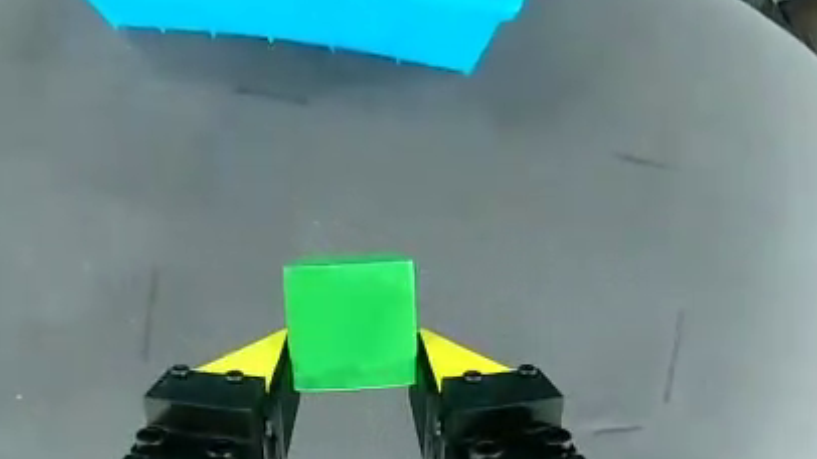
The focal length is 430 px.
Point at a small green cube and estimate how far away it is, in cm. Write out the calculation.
Location: (349, 319)
Edge pixels: (287, 328), (418, 321)
Apparent size = √((418 - 287)² + (328 - 321)²) = 131 px
True size ≈ 3.3 cm
Depth = focal length × true size / apparent size = 430 × 3.3 / 131 = 10.8 cm
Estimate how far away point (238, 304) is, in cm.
19.0
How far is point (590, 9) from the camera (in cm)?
22.7
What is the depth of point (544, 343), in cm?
19.0
